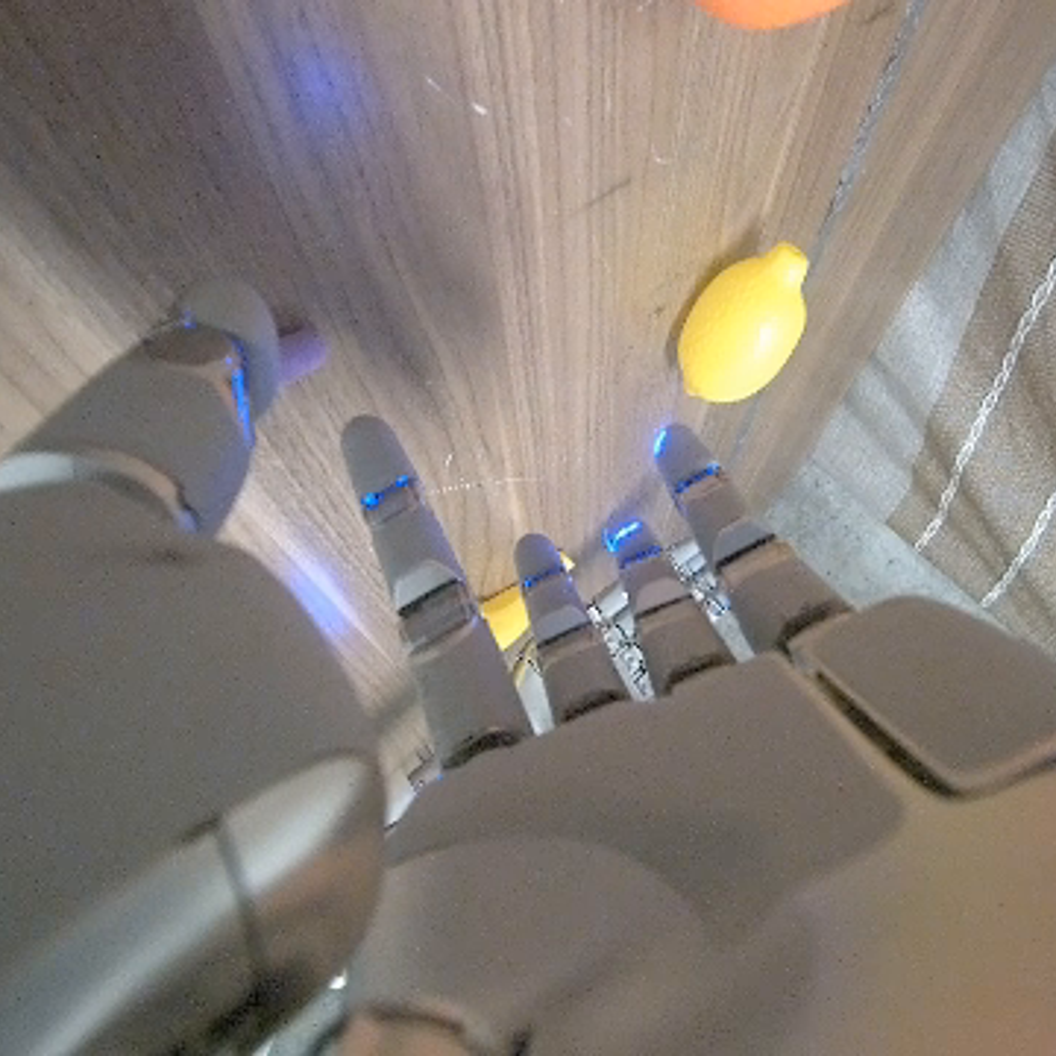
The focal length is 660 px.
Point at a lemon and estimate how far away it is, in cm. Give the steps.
Position in the image: (743, 332)
Endpoints: (698, 297), (792, 344)
Span in the image = sqrt((792 - 698)^2 + (344 - 297)^2) = 105 px
True span ≈ 5.2 cm
Depth = focal length * true span / span in the image = 660 * 5.2 / 105 = 32.7 cm
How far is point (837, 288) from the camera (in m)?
0.492
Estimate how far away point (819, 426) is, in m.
0.814
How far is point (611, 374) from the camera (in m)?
0.339
